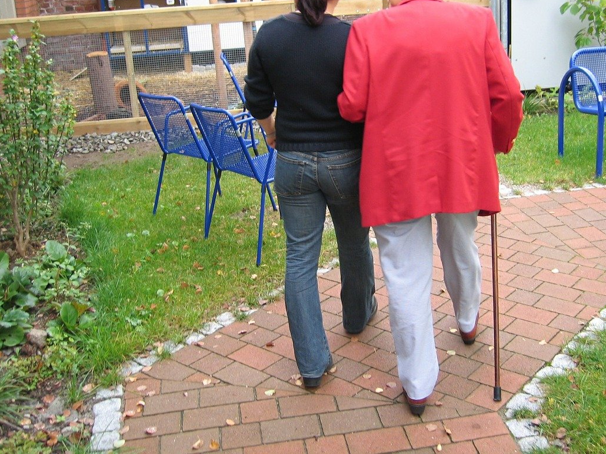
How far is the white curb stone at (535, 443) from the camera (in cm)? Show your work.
Opposite edges: (519, 446), (547, 440)
True size ≈ 10.7 cm
Size in pixels = √((547 - 519)² + (446 - 440)²) = 29 px
Focal length ≈ 750 px
Depth = focal length · true size / size in pixels = 750 · 10.7 / 29 = 276.7 cm
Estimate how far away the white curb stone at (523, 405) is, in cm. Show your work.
Opposite edges: (505, 410), (543, 401)
True size ≈ 15.4 cm
Size in pixels = √((543 - 505)² + (410 - 401)²) = 39 px
Depth = focal length · true size / size in pixels = 750 · 15.4 / 39 = 296.2 cm
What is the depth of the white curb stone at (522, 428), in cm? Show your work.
Opposite edges: (505, 422), (539, 433)
True size ≈ 13.3 cm
Size in pixels = √((539 - 505)² + (433 - 422)²) = 36 px
Depth = focal length · true size / size in pixels = 750 · 13.3 / 36 = 277.1 cm
